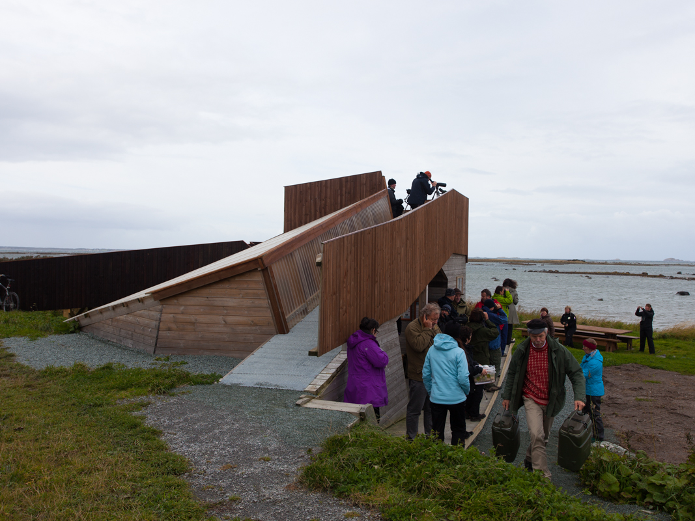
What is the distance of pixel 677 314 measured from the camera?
31959mm

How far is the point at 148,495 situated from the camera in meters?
3.38

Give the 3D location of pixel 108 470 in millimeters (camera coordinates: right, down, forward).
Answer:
(-1842, 1620, 3707)

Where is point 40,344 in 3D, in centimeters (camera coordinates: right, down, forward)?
(-598, 163, 939)

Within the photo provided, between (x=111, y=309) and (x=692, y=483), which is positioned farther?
(x=111, y=309)

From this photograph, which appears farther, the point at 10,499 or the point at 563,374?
the point at 563,374

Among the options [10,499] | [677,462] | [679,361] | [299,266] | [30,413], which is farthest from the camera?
[679,361]

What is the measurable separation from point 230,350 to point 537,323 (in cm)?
571

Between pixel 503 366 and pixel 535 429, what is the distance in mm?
6694

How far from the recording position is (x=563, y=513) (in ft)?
10.8

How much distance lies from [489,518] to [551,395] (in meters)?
1.89

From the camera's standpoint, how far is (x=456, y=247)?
14694mm

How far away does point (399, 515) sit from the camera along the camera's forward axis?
325 centimetres

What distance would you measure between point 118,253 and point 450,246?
34.9 ft

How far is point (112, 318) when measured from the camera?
9.92 m

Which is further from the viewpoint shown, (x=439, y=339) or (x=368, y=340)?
(x=368, y=340)

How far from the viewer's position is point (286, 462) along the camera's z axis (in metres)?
4.08

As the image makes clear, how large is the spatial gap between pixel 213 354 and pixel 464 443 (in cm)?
528

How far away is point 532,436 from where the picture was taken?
4824mm

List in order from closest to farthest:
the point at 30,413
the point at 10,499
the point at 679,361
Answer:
the point at 10,499
the point at 30,413
the point at 679,361

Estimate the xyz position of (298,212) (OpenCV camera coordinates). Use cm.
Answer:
(-157, -154, 1538)

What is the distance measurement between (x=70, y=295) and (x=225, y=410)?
12.1 metres

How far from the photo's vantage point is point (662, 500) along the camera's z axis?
410cm
